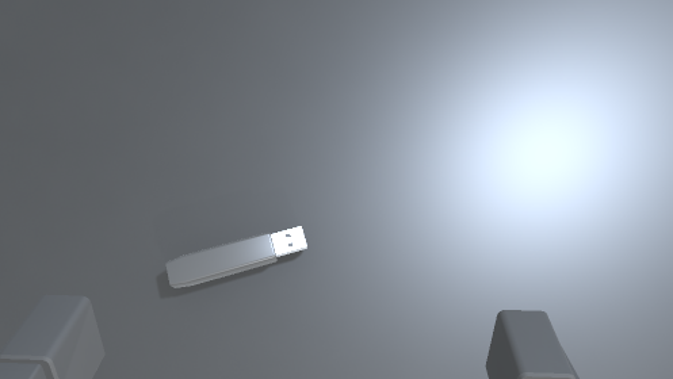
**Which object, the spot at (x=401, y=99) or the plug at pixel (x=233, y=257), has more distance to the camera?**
The spot at (x=401, y=99).

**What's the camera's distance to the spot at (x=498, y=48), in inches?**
9.3 in.

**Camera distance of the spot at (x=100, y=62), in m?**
0.225 m.

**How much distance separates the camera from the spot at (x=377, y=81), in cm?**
22.9 cm.

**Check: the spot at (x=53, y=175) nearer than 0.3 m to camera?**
Yes.

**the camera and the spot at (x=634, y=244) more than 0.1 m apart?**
Yes.

